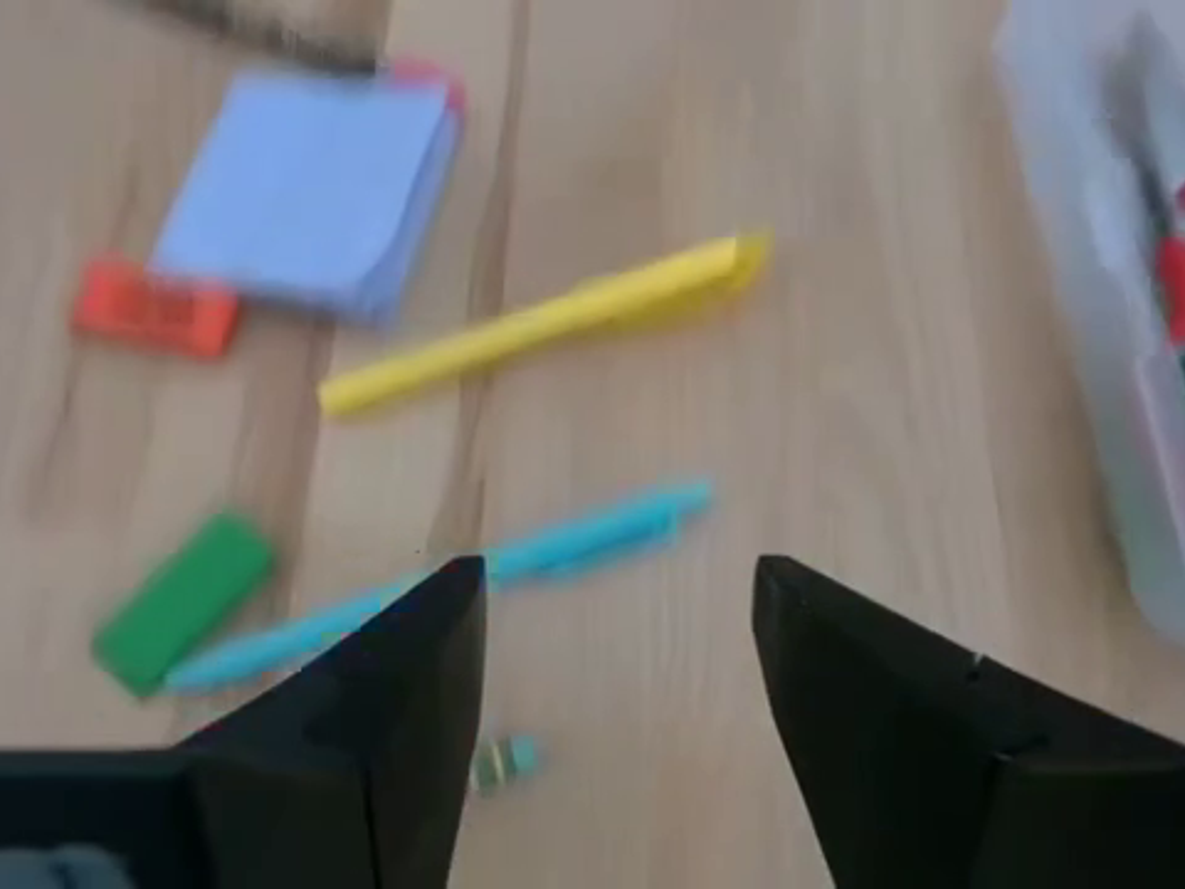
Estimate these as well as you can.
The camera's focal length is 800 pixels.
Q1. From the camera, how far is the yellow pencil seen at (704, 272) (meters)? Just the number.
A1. 0.23

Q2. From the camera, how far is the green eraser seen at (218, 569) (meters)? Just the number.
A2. 0.20

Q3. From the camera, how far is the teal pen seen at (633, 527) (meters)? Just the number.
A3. 0.21

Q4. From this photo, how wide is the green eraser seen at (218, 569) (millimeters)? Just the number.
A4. 22

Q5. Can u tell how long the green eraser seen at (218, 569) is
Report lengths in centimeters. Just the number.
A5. 5

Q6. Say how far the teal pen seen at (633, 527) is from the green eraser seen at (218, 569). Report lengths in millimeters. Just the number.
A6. 107

